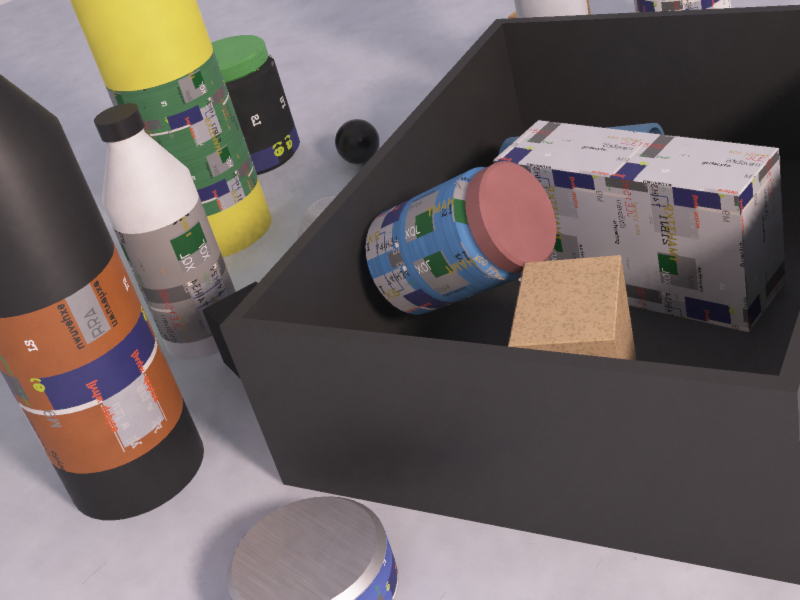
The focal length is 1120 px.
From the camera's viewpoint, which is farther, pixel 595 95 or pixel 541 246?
pixel 595 95

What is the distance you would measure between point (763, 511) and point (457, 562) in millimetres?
162

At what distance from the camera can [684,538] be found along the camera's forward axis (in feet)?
1.78

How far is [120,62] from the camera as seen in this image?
82.3cm

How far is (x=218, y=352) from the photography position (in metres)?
0.80

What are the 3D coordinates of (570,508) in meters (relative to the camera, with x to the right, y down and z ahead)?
(0.086, 0.106, 0.566)

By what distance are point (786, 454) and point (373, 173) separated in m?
0.33

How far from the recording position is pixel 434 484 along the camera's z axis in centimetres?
60.4

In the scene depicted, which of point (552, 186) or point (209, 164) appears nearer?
point (552, 186)

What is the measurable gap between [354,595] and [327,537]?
1.63 inches

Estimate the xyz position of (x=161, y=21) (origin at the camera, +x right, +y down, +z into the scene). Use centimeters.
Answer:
(-17.3, -20.3, 81.1)

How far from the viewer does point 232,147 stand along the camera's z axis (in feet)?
2.90

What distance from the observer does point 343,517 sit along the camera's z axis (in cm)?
58.4

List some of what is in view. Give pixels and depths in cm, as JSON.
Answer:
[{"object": "bottle", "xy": [162, 232], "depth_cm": 74.5}, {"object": "jar", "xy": [461, 238], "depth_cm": 63.8}]

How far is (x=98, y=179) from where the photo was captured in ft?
3.63

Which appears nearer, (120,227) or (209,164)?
(120,227)

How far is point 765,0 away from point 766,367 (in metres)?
0.56

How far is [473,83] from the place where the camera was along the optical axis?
83.1 cm
